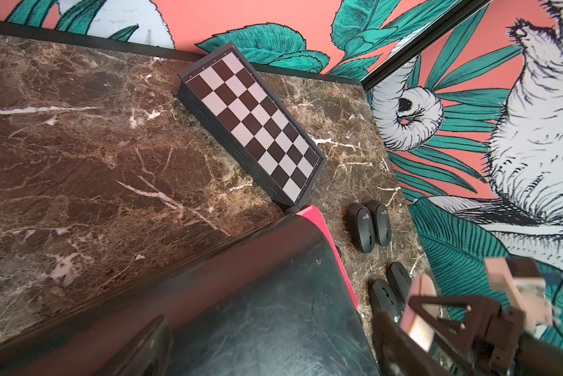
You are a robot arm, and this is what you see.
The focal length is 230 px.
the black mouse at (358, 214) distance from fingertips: 38.8 cm
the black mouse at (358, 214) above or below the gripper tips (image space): above
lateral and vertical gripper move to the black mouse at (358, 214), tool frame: right 17.2 cm, then down 13.9 cm
